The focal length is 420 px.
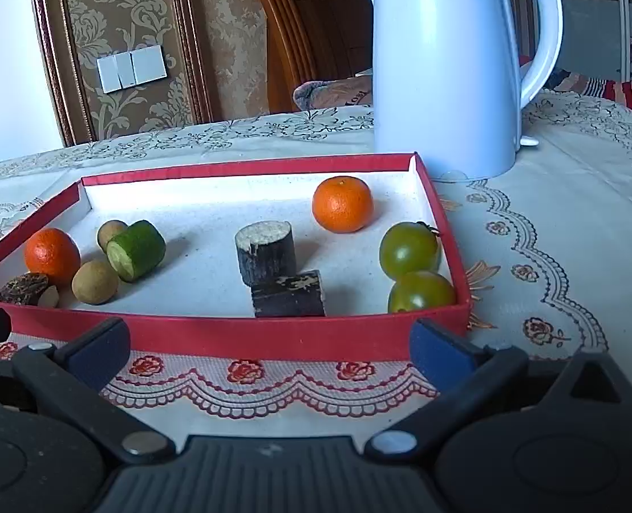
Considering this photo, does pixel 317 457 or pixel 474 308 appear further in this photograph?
pixel 474 308

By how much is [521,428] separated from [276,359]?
15.3 centimetres

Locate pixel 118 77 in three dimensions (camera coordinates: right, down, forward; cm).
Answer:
(-47.4, -43.0, 88.5)

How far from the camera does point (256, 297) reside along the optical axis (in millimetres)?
195

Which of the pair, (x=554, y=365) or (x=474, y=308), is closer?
(x=554, y=365)

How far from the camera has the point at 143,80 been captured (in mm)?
934

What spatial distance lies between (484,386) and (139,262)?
237mm

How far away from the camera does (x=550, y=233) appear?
273 millimetres

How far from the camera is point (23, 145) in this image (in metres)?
0.823

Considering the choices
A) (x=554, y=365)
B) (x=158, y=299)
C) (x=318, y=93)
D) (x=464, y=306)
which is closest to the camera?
(x=554, y=365)

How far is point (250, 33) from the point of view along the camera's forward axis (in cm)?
115.2

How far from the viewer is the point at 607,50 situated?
245.8 cm

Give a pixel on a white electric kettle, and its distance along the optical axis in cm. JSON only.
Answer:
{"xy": [447, 55], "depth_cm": 32.6}

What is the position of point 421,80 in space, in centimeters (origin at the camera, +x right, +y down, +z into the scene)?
(9.6, -15.2, 34.5)

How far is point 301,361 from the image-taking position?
203 mm

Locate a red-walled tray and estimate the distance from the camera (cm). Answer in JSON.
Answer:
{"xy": [260, 331], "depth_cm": 18.6}

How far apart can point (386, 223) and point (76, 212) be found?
281 millimetres

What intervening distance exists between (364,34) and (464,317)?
138.7 centimetres

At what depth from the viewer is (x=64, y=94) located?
0.806m
